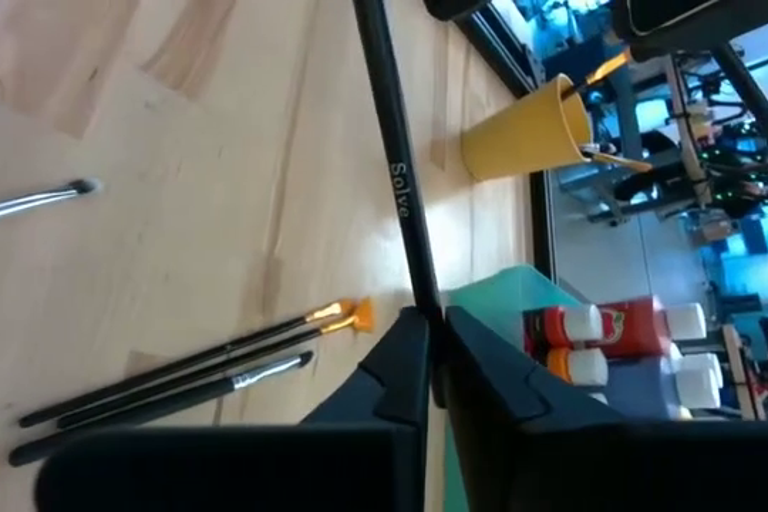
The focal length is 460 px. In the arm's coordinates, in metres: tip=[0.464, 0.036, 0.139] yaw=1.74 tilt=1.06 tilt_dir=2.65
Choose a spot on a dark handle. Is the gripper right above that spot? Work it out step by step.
Dark handle: pixel (30, 452)
Spot straight below the gripper: (176, 382)
Offset right in the picture ≈ -0.045 m
Offset up in the picture ≈ -0.029 m
Picture right, in the arm's axes = (cos(yaw), sin(yaw)) = (cos(1.74), sin(1.74)) = (-0.168, 0.986)
Picture up, in the arm's axes = (-sin(yaw), cos(yaw)) = (-0.986, -0.168)
Move = offset right × picture right + offset up × picture up = -0.045 × (-0.168, 0.986) + (-0.029) × (-0.986, -0.168) = (0.036, -0.039) m
Goal = tip + move = (0.464, 0.036) + (0.036, -0.039) = (0.500, -0.003) m
Length of the move = √(0.036² + (-0.039)²) = 0.053 m
Lined up (within 0.02 m)? 0.053 ≥ 0.02, so no
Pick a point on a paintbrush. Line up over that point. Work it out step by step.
Paintbrush: pixel (340, 306)
Spot straight below the gripper: (176, 382)
Offset right in the picture ≈ 0.095 m
Offset up in the picture ≈ 0.056 m
Picture right, in the arm's axes = (cos(yaw), sin(yaw)) = (cos(1.74), sin(1.74)) = (-0.168, 0.986)
Picture up, in the arm's axes = (-sin(yaw), cos(yaw)) = (-0.986, -0.168)
Move = offset right × picture right + offset up × picture up = 0.095 × (-0.168, 0.986) + 0.056 × (-0.986, -0.168) = (-0.071, 0.084) m
Goal = tip + move = (0.464, 0.036) + (-0.071, 0.084) = (0.393, 0.120) m
Length of the move = √((-0.071)² + 0.084²) = 0.110 m
Lined up before the move (within 0.02 m)? 0.110 ≥ 0.02, so no
